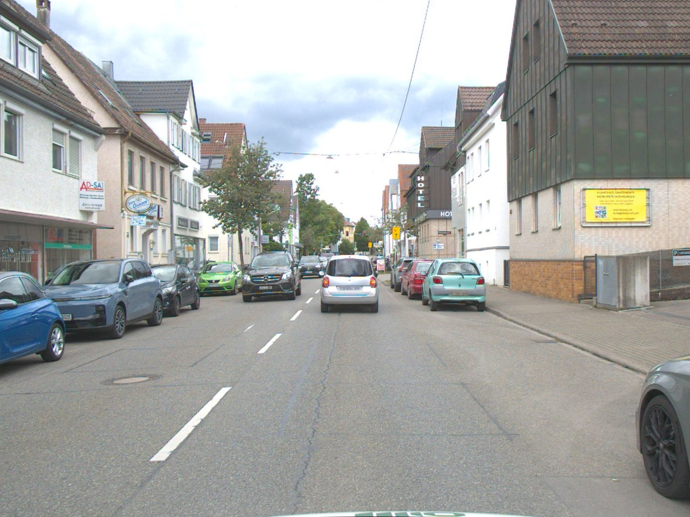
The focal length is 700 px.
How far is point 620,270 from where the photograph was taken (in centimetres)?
1706

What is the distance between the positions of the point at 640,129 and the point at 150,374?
16087mm

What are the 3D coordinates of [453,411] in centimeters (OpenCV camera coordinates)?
(114, 152, 724)

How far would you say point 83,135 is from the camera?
79.9 feet

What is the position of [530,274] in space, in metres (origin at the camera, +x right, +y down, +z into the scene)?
(6.79, 0.55, 25.19)

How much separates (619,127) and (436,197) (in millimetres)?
35939

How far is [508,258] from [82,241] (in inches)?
695

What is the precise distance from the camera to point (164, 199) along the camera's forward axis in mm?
34857

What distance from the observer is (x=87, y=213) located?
24608 millimetres

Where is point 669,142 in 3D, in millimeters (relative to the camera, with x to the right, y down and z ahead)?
(9571, -3245, 20121)

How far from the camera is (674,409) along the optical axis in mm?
4457

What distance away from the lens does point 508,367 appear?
10122mm

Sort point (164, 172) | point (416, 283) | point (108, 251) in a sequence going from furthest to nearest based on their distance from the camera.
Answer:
point (164, 172), point (108, 251), point (416, 283)

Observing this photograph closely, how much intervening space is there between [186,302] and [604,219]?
12.6m

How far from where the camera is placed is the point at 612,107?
2015cm

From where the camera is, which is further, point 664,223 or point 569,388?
point 664,223

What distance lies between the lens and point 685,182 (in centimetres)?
2016

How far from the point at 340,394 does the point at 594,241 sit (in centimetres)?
1437

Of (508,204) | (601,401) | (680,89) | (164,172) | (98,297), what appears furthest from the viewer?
(164,172)

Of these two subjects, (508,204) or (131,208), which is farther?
(508,204)

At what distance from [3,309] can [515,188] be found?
68.8 feet

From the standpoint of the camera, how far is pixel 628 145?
19.7 meters

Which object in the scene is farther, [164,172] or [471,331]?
[164,172]
